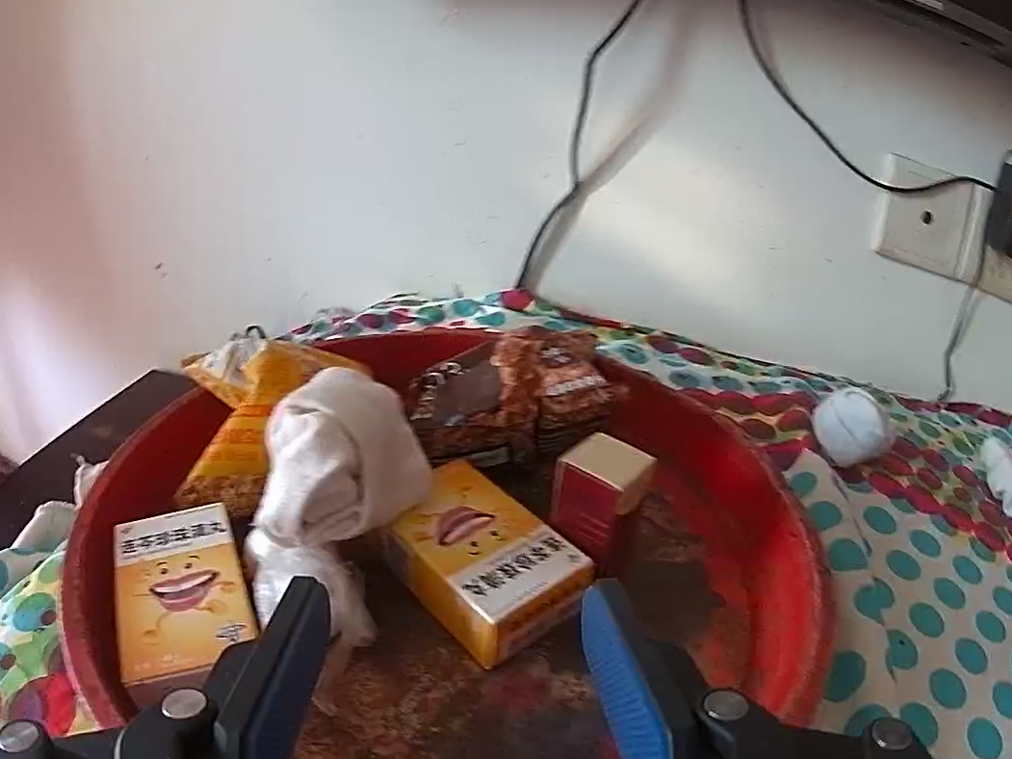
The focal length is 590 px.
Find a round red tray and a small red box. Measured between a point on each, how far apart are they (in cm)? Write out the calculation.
Round red tray: at (773, 498), depth ≈ 25.3 cm
Small red box: at (600, 488), depth ≈ 21.5 cm
Difference in the image plane ≈ 9.9 cm
Depth difference = 25.3 − 21.5 = 3.8 cm
Total distance = √(difference in the image plane² + depth difference²) = √(9.9² + 3.8²) = 10.6 cm
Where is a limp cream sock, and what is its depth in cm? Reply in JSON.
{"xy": [335, 484], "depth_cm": 19.3}
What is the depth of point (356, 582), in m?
0.213
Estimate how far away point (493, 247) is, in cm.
50.0
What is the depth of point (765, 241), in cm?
41.2
